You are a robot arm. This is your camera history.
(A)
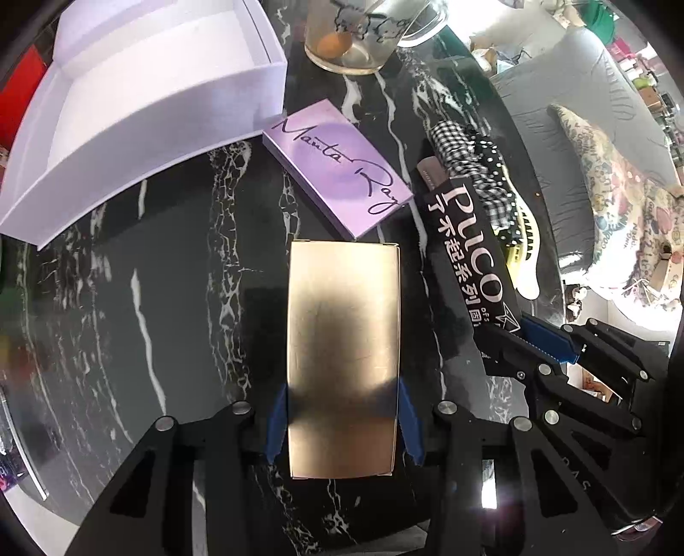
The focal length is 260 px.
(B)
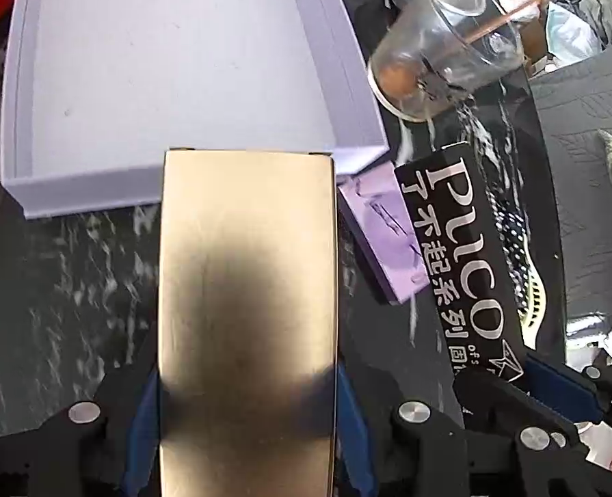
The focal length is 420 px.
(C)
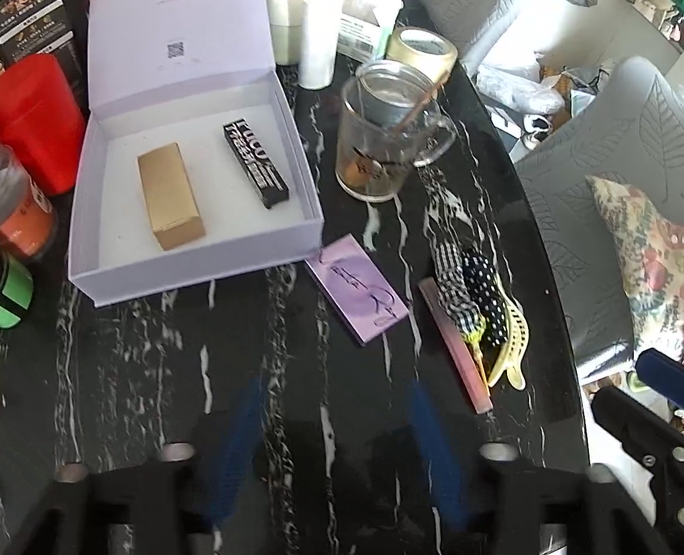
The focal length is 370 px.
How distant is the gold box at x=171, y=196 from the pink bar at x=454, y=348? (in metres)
0.288 m
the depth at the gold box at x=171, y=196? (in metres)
0.301 m
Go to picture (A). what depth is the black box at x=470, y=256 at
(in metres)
0.128 m
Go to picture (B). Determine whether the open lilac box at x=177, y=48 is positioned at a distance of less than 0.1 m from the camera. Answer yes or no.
no
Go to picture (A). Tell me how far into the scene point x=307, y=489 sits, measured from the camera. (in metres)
0.137 m
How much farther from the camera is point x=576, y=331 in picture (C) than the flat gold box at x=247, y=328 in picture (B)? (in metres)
0.366 m
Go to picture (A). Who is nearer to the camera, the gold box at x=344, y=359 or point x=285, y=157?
the gold box at x=344, y=359
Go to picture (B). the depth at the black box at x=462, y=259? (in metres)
0.143 m
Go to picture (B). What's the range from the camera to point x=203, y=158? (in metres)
0.099 m
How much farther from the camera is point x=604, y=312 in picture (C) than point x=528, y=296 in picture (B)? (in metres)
0.098 m
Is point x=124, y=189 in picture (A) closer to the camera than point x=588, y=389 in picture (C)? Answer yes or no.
yes
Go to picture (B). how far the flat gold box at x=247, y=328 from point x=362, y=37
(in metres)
0.324 m
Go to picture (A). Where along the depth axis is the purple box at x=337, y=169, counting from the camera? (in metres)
0.139 m
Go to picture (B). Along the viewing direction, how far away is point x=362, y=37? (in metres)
0.339 m
